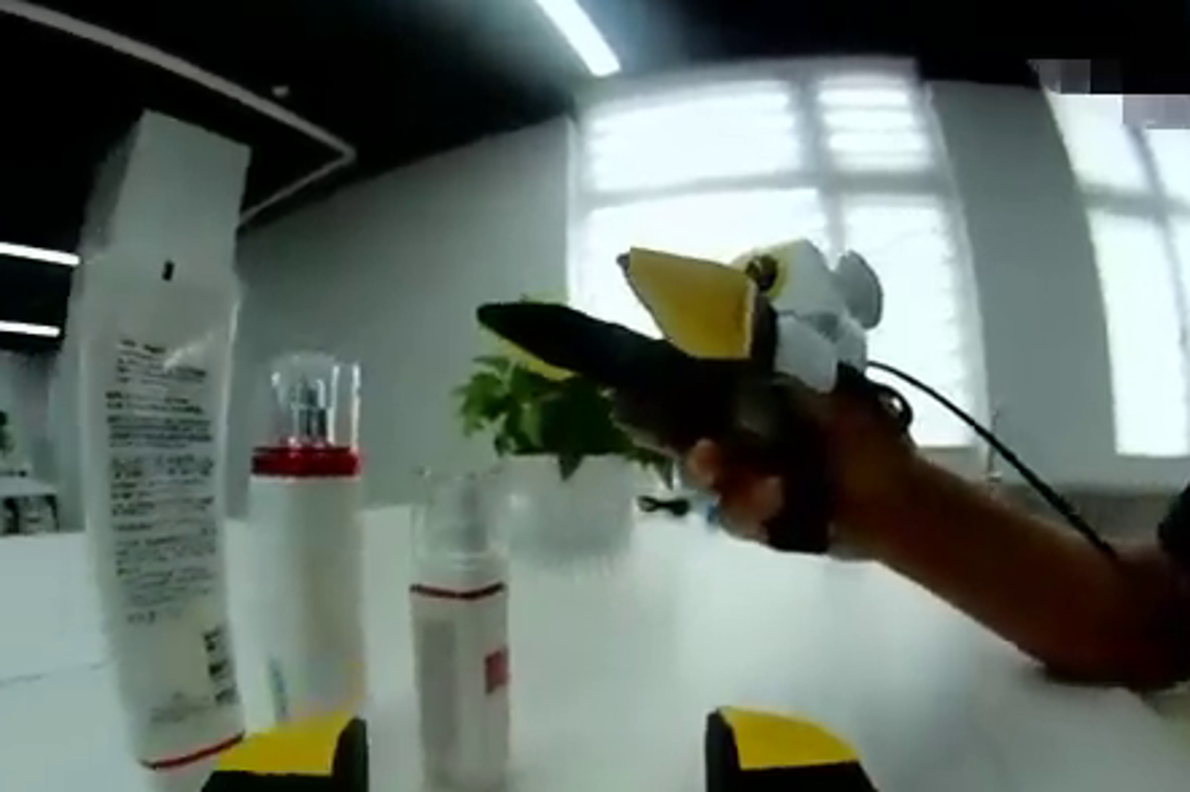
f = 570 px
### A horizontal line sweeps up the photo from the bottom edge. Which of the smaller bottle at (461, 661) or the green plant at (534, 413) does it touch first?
The smaller bottle

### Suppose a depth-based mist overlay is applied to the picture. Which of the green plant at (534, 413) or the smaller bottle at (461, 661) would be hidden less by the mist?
The smaller bottle

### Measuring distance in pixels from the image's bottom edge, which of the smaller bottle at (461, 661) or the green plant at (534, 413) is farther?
The green plant

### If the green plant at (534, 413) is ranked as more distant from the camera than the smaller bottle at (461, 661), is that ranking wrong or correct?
Correct

